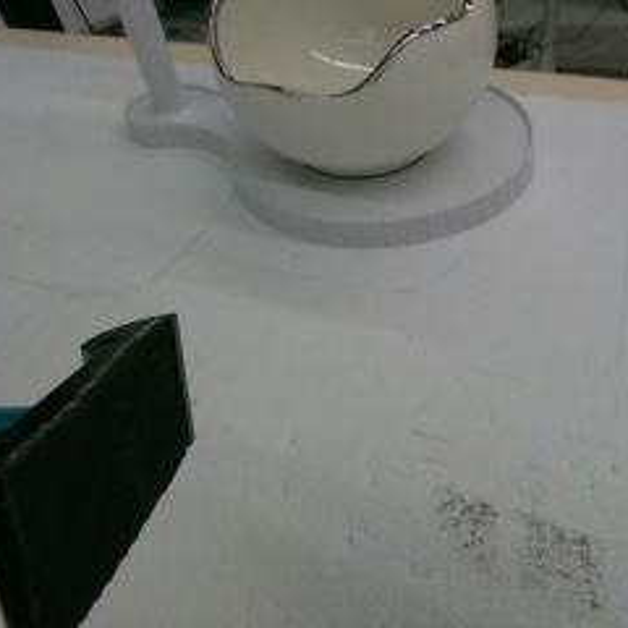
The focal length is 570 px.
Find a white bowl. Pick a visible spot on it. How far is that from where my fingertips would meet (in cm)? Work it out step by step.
Where the fingertips would meet: at (439, 356), depth ≈ 11.2 cm
White bowl: at (365, 111), depth ≈ 22.9 cm
Forward = object depth - fingertip depth = 22.9 - 11.2 = 11.7 cm
Right of the fingertips ≈ -2.0 cm
Down from the fingertips ≈ -9.1 cm
Straight-line distance = √(forward² + right² + down²) = √(11.7² + (-2.0)² + (-9.1)²) = 15.0 cm
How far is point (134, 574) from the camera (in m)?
0.17
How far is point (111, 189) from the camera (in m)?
0.32
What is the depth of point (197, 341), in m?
0.23
